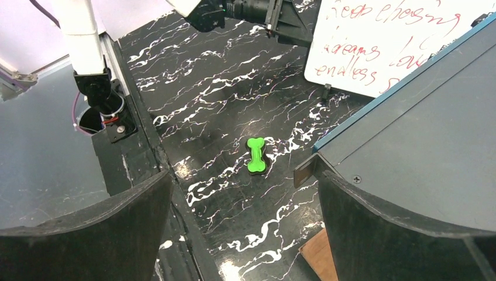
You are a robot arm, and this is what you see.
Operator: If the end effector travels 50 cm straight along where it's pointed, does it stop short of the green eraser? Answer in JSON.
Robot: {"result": false}
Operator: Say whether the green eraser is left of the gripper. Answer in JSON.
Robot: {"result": false}
